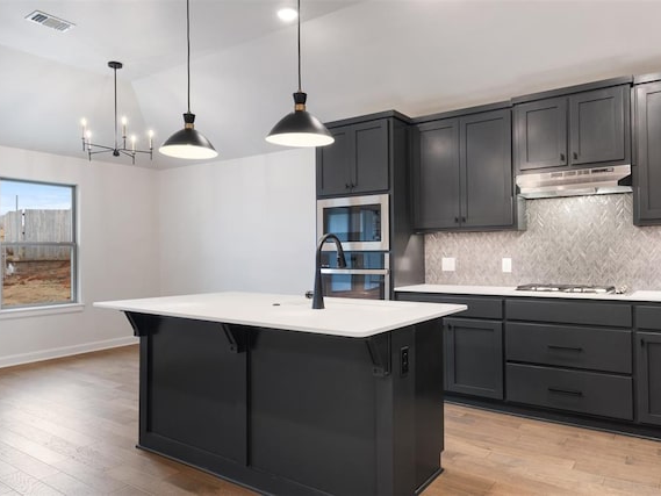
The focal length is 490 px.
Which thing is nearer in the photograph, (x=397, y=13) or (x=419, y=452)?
(x=419, y=452)

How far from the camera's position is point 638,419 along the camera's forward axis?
3167mm

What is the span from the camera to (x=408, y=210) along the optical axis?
14.2 ft

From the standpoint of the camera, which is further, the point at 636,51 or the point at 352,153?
the point at 352,153

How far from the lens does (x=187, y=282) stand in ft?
21.8

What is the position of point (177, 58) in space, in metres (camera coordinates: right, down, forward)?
(-1.42, -1.75, 4.45)

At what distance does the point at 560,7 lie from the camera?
129 inches

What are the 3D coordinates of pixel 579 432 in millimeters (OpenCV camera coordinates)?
(1654, 1230, 3286)

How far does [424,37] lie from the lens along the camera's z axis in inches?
147

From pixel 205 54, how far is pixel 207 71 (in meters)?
0.28

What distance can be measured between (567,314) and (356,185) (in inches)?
77.8

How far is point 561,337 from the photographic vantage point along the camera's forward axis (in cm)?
342

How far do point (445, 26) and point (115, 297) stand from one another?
5.12m

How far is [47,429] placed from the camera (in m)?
3.34

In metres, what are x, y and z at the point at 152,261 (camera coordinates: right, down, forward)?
(-2.53, 0.20, 6.84)

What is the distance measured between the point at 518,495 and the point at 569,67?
9.80 ft

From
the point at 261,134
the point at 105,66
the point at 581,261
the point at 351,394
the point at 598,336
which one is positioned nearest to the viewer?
the point at 351,394

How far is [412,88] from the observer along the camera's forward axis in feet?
14.0

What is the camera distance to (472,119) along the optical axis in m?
4.06

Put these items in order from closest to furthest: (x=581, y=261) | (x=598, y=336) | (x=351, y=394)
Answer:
(x=351, y=394) < (x=598, y=336) < (x=581, y=261)

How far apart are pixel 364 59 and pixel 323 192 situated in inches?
47.4

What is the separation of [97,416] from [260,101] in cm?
323

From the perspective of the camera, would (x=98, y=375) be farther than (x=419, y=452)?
Yes
